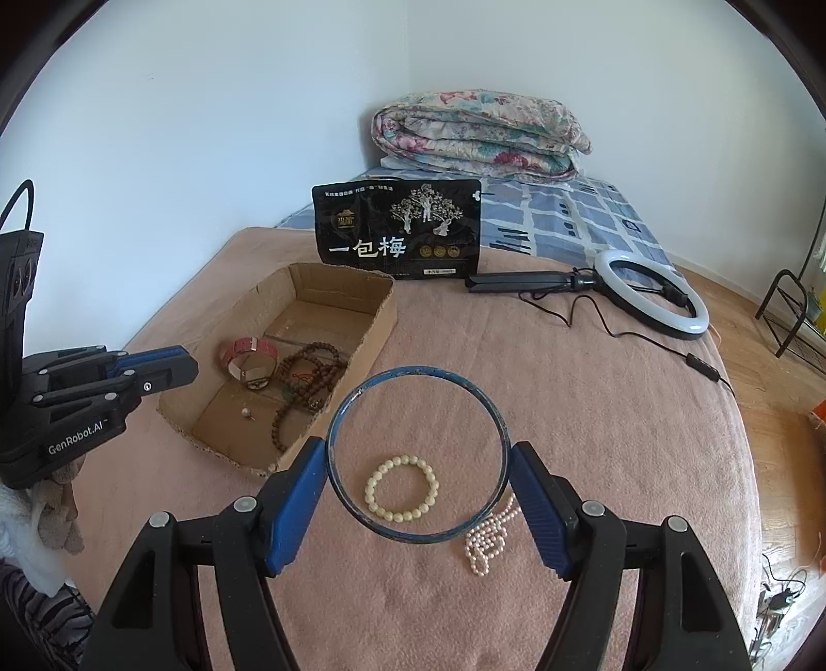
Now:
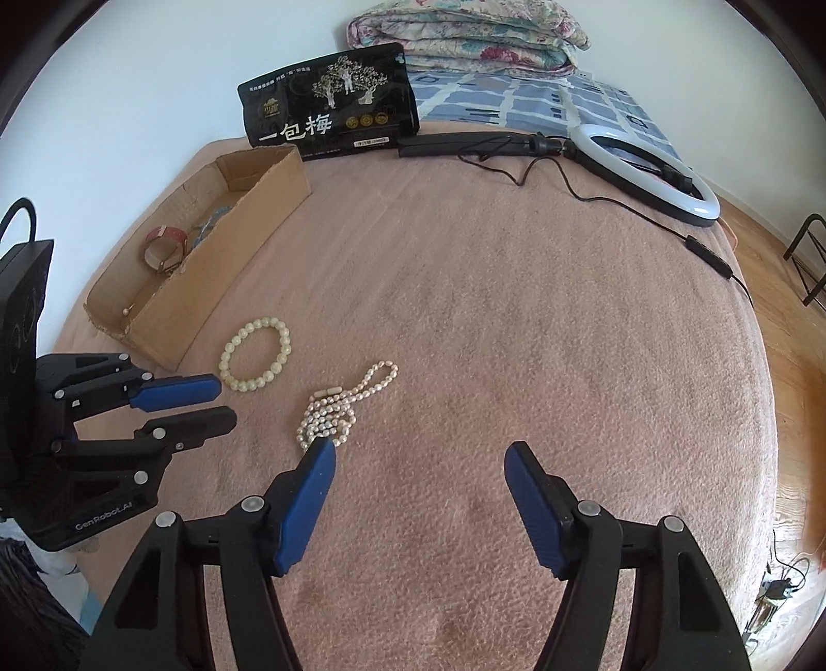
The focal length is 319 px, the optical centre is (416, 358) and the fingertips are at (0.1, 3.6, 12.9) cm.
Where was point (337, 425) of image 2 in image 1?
[495, 540]
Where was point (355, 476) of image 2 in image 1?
[513, 572]
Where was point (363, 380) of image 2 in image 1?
[507, 505]
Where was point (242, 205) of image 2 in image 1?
[367, 341]
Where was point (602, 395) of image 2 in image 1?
[647, 491]
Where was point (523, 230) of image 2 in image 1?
[582, 373]
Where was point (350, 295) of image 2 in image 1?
[474, 434]
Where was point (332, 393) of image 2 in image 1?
[485, 517]
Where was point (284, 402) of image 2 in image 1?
[442, 528]
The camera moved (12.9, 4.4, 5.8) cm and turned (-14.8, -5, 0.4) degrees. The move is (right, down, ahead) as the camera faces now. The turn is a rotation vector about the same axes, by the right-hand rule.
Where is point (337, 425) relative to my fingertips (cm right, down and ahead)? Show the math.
Match in image 1: (495, 540)
Lens distortion: too large to triangulate
Depth ≈ 18.1 cm
Right of the camera ≈ -4.6 cm
Down from the camera ≈ 3.9 cm
From the fingertips = (right, down, depth) - fingertips = (-4.6, 3.9, 18.1) - (0.1, 3.6, 12.9) = (-4.7, 0.3, 5.2) cm
Between the fingers? no
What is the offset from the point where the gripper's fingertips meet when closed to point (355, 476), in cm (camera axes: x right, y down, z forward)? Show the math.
Match in image 1: (513, 572)
Lens distortion: too large to triangulate
Depth ≈ 16.8 cm
Right of the camera ≈ -3.4 cm
Down from the camera ≈ 6.6 cm
From the fingertips = (right, down, depth) - fingertips = (-3.4, 6.6, 16.8) - (0.1, 3.6, 12.9) = (-3.5, 3.0, 3.9) cm
Between the fingers? no
